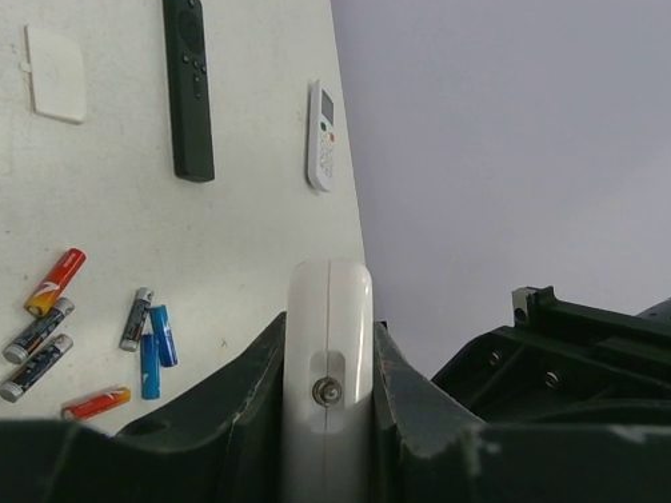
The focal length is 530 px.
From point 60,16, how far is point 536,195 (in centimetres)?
63.4

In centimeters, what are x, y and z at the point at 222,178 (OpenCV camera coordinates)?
(-9.8, -6.4, 46.2)

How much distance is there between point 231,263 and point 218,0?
0.788 feet

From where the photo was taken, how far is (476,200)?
2.559 feet

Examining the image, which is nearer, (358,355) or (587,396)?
(358,355)

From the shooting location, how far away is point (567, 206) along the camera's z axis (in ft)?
2.437

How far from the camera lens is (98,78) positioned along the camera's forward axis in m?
0.338

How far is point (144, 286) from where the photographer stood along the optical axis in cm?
35.9

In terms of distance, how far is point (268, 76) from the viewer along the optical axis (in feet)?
1.861

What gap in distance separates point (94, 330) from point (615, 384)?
0.278 meters

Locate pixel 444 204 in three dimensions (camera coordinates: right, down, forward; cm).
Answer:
(16.6, -7.0, 79.5)

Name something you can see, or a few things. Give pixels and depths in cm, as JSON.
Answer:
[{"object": "black remote", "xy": [187, 82], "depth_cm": 40.8}, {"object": "flat white panel", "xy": [56, 72], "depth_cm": 30.3}]

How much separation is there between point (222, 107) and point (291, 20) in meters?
0.231

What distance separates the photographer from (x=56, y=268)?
28.7 cm

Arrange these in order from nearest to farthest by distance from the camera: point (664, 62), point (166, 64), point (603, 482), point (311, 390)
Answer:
point (603, 482), point (311, 390), point (166, 64), point (664, 62)

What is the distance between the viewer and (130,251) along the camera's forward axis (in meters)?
0.349

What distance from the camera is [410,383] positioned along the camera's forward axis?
0.094 metres

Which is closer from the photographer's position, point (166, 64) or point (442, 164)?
point (166, 64)
